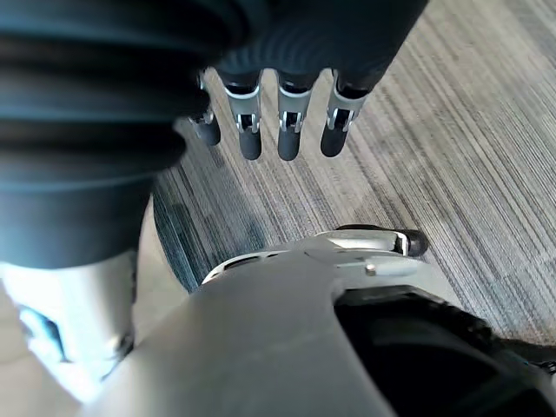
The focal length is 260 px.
Between the spot at <401, 53> and the spot at <234, 230>, what's the distance?
(A) 85.5 centimeters
(B) 139.6 centimeters
(C) 52.4 centimeters

C

Between the spot at <336, 225> and the spot at <425, 208>, what's the distance?
(A) 37.2 centimeters
(B) 17.3 centimeters
(C) 8.0 centimeters

B

Between the spot at <360, 388> and the spot at <386, 135>, what's the distance?
(A) 255.9 centimeters
(B) 56.1 centimeters
(C) 119.8 centimeters
(D) 26.3 centimeters

B

closest to cam between the spot at <401, 53> and the spot at <79, 82>?
(A) the spot at <401, 53>
(B) the spot at <79, 82>

B

Need depth of the spot at <386, 135> from the camera.
(A) 54.1 centimeters
(B) 25.4 centimeters
(C) 12.0 centimeters
(D) 114.9 centimeters

A

is the camera less than 90 centimeters away from the spot at <425, 208>
(A) No
(B) Yes

B

